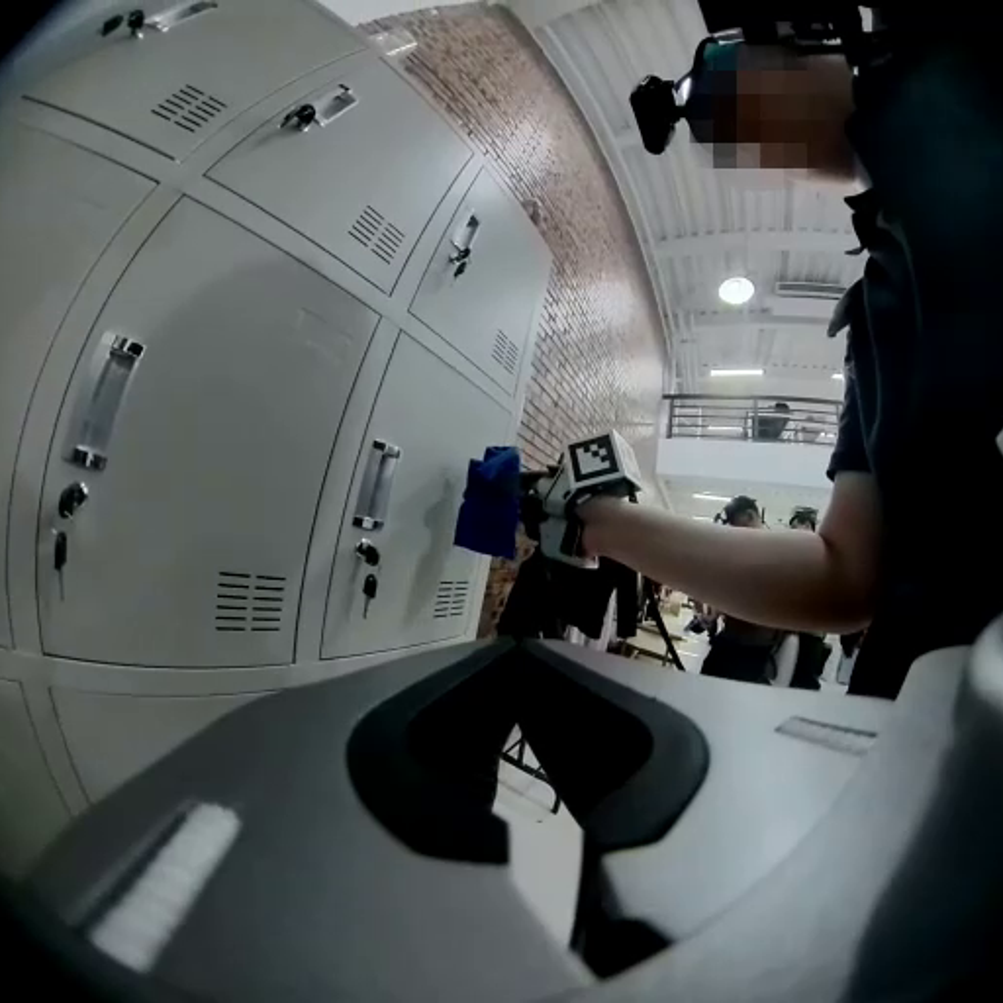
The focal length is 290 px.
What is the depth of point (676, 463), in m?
4.534
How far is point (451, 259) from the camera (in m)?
0.383
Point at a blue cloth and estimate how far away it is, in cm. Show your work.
Location: (486, 500)
Endpoints: (483, 554), (498, 447)
Span in the image = √((498 - 483)² + (554 - 447)²) = 108 px
Actual span ≈ 15.5 cm
Depth = focal length × actual span / span in the image = 290 × 15.5 / 108 = 41.6 cm
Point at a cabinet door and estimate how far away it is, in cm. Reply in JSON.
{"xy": [418, 492], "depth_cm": 39.2}
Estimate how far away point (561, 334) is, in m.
1.628
